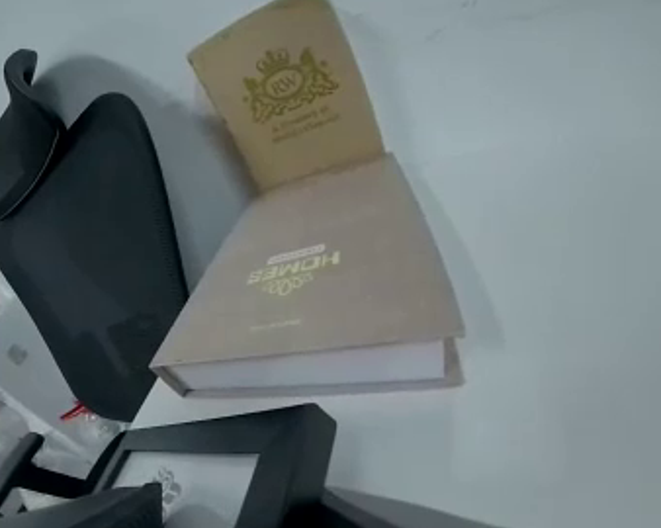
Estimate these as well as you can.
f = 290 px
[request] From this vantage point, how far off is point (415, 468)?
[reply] 109 mm
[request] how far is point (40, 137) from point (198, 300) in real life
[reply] 369 mm
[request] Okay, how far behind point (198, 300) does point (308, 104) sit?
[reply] 118 mm
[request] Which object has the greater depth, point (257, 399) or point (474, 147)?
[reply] point (474, 147)
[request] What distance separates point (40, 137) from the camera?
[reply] 287 mm
